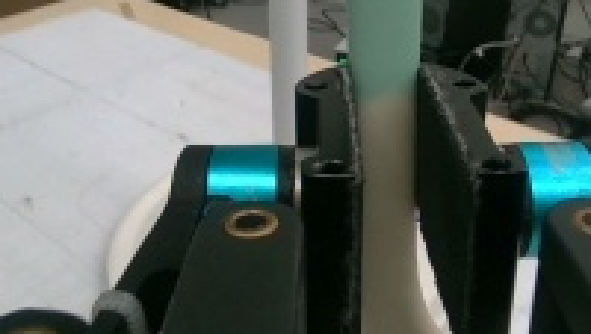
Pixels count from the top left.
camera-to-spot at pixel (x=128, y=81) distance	23 inches
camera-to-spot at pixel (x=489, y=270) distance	3 inches
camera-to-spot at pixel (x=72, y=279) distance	15 inches
